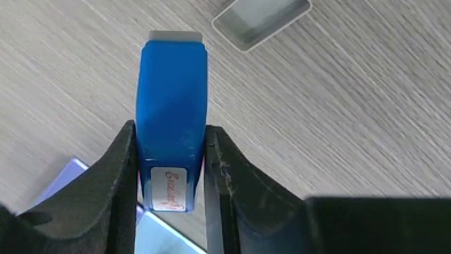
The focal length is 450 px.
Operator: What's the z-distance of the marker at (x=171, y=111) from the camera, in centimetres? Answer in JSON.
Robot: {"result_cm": 12.7}
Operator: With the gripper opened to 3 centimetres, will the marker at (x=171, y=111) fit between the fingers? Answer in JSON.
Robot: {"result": true}
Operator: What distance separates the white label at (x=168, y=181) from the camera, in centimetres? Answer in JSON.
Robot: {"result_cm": 13.5}
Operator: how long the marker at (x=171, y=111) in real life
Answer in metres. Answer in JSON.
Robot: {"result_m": 0.058}
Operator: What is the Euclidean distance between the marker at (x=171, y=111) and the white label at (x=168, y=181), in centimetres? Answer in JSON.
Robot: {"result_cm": 2.3}
